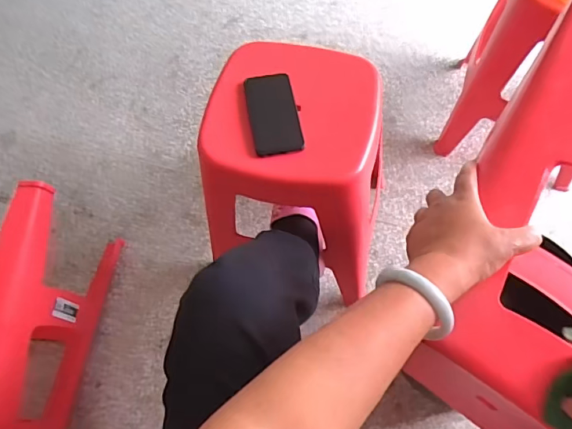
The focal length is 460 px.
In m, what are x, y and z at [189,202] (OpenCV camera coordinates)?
(-0.248, -0.032, 1.214)

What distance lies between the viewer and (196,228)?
46.46 inches

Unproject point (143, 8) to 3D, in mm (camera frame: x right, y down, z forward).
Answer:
(-451, -655, 1498)

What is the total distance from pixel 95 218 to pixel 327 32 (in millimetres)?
873

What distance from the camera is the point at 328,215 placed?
30.62 inches

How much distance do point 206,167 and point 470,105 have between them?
708 mm

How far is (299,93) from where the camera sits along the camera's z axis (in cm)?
77.2

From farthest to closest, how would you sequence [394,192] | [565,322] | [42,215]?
[394,192] > [42,215] > [565,322]

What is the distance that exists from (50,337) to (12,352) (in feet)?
0.265

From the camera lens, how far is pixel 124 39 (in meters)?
1.443

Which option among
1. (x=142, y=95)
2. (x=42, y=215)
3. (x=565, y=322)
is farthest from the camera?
(x=142, y=95)

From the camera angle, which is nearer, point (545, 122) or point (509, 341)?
point (509, 341)

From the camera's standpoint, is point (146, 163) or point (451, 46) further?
point (451, 46)

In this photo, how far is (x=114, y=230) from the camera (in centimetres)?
118.8

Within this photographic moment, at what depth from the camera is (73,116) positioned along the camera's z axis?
132.2cm

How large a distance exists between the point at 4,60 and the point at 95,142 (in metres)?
0.422

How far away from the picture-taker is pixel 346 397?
0.301m

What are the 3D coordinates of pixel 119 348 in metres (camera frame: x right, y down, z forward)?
(-0.371, 0.300, 1.056)

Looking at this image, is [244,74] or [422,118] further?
[422,118]

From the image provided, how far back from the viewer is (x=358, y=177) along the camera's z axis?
0.728 m

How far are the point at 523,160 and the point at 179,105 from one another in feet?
3.556

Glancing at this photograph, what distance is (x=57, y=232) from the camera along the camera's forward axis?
3.831 feet

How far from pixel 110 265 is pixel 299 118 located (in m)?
0.652
